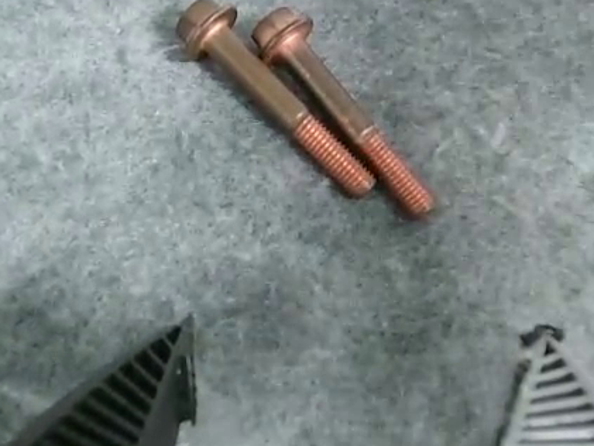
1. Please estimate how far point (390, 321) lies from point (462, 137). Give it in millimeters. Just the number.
67
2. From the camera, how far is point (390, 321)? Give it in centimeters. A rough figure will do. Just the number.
18
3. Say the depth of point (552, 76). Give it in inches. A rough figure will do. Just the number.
9
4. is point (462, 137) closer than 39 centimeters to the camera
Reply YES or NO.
YES
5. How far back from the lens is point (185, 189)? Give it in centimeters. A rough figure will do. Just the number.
18
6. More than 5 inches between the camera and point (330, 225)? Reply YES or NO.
YES
